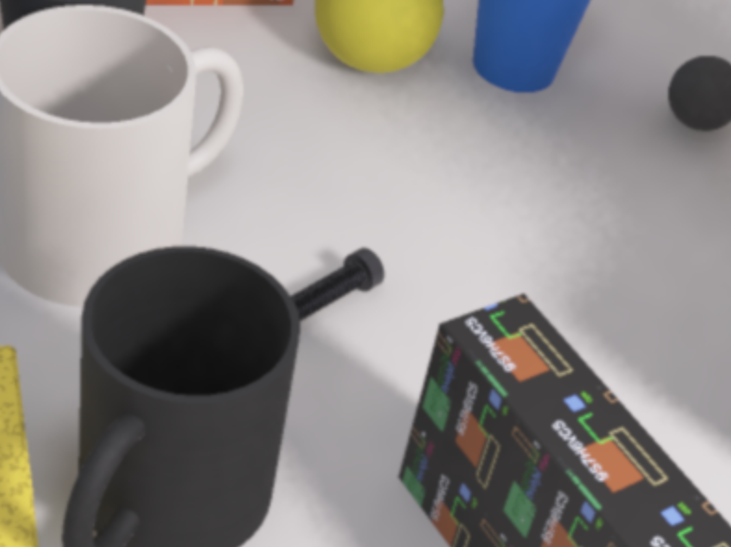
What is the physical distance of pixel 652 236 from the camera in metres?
0.698

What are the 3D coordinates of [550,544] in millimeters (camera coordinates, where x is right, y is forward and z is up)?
(62, 486, -91)

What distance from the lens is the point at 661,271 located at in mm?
681

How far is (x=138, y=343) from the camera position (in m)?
0.536

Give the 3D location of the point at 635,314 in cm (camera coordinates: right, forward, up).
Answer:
(12.3, 65.7, -1.9)

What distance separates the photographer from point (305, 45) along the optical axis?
768 millimetres

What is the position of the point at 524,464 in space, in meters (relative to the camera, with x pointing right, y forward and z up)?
(0.053, 0.485, -0.064)

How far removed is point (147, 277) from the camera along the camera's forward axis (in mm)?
514

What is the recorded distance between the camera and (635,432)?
1.584 ft

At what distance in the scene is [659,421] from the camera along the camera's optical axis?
0.611 metres

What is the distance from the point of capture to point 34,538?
481 mm

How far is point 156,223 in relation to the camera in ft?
1.950
